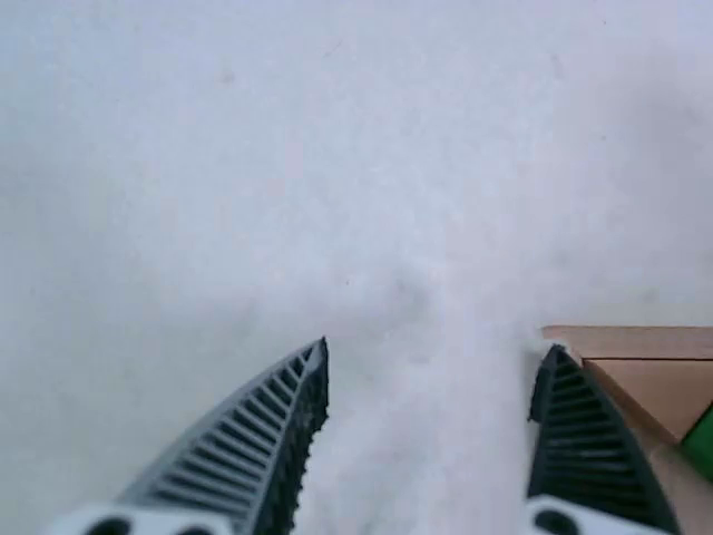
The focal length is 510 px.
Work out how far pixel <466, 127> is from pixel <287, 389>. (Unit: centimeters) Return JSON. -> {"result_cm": 10.1}
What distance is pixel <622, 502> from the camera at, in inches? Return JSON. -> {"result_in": 3.5}
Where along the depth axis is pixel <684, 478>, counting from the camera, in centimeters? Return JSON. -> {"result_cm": 13.9}
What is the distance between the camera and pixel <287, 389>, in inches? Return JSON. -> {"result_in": 4.1}
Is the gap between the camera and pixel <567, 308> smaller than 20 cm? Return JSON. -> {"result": true}
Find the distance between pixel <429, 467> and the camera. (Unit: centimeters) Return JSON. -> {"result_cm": 14.1}
